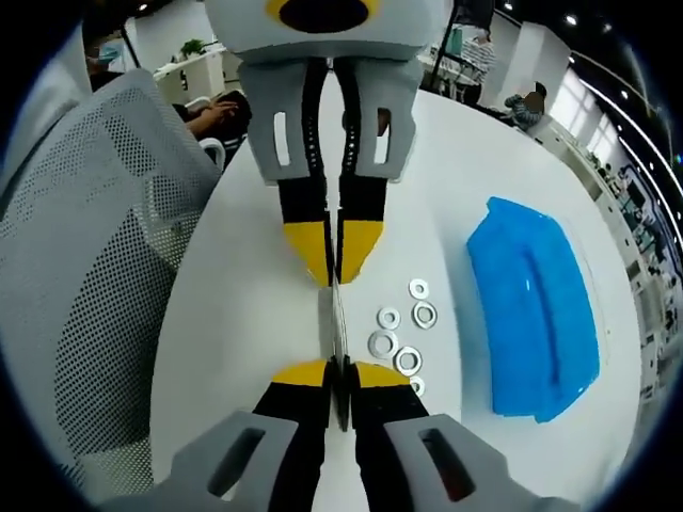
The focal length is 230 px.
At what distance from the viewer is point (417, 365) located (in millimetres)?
127

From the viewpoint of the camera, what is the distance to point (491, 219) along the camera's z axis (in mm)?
146

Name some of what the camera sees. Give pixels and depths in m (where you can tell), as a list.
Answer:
- tweezers (336, 319): 0.133 m
- container (535, 310)

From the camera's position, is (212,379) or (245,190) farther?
(245,190)

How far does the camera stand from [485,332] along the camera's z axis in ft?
0.474

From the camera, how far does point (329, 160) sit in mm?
222

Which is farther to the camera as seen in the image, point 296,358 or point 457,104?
point 457,104

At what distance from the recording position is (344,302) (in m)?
0.144

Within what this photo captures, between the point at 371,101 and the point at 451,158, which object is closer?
the point at 371,101

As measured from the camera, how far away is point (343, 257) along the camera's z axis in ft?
0.403

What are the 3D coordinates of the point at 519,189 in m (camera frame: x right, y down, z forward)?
(0.288, -0.116, 0.272)

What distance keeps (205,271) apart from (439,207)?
0.703 ft

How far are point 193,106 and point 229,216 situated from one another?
0.968m

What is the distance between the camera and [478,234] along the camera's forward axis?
0.166 metres

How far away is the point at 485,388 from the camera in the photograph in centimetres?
12.1

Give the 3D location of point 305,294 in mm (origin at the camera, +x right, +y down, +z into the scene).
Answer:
(-24, 23, 143)

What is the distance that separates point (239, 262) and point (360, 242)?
0.088 metres

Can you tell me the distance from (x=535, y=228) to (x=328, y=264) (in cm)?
21.3
